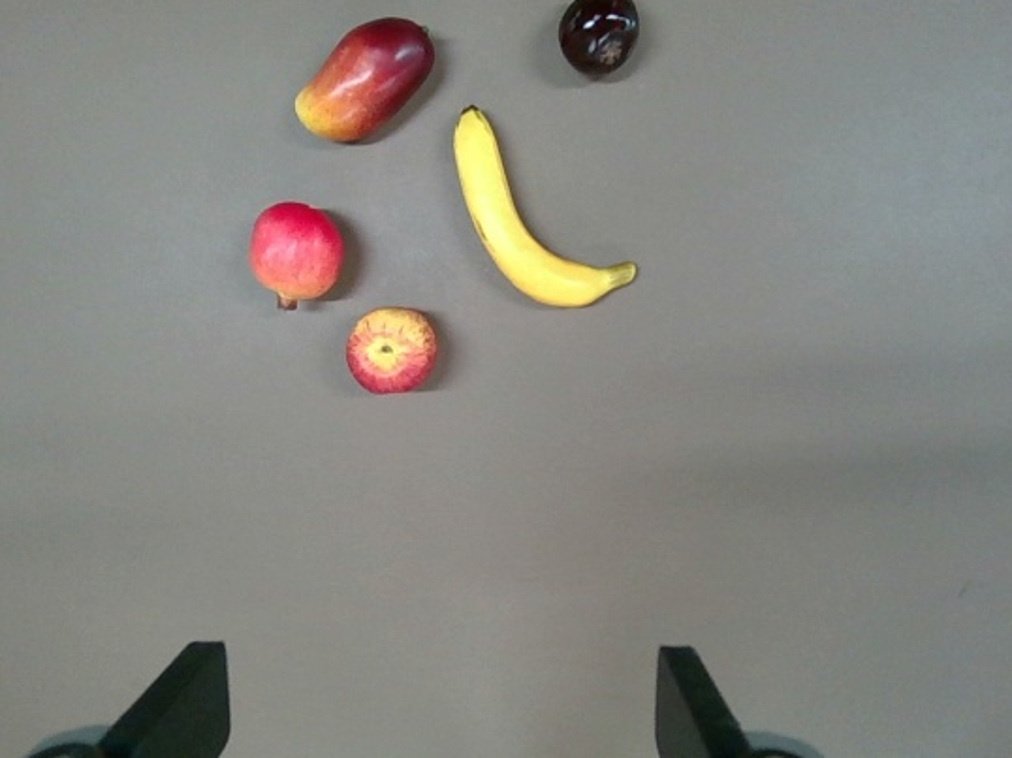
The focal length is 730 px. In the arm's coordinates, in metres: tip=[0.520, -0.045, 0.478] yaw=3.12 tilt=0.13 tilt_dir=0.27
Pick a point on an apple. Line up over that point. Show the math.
Apple: at (392, 343)
Going straight down, the gripper lands at: (544, 410)
Error right in the image ≈ -0.117 m
Error up in the image ≈ 0.063 m
Image right, in the arm's axes = (cos(yaw), sin(yaw)) = (cos(3.12), sin(3.12)) = (-1.000, 0.022)
Image up, in the arm's axes = (-sin(yaw), cos(yaw)) = (-0.022, -1.000)
Move = error right · image right + error up · image up = -0.117 · (-1.000, 0.022) + 0.063 · (-0.022, -1.000) = (0.116, -0.066) m
Target = tip + move = (0.520, -0.045) + (0.116, -0.066) = (0.636, -0.111) m
Distance to move = √(0.116² + (-0.066)²) = 0.133 m
Lined up to begin with (within 0.02 m)? 0.133 ≥ 0.02, so no
